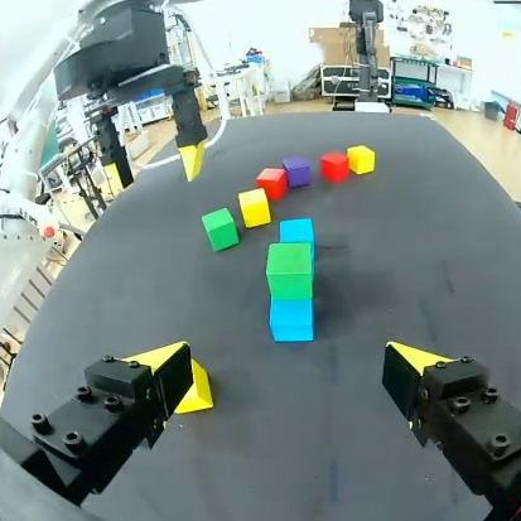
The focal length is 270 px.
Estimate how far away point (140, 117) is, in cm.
343.0
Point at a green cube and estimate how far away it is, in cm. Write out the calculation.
Pixel: (290, 271)
Edge pixels: (289, 244), (289, 299)
Size in pixels = 299 - 244 = 55 px
Actual size ~ 3.9 cm
Depth = focal length * actual size / size in pixels = 270 * 3.9 / 55 = 19.1 cm
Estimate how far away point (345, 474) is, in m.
0.124
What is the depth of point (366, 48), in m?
1.849
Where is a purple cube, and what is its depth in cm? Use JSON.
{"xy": [298, 173], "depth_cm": 34.4}
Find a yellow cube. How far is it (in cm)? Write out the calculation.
Pixel: (254, 202)
Edge pixels: (251, 191), (259, 224)
Size in pixels = sqrt((259 - 251)**2 + (224 - 191)**2) = 34 px
Actual size ~ 3.9 cm
Depth = focal length * actual size / size in pixels = 270 * 3.9 / 34 = 31.0 cm
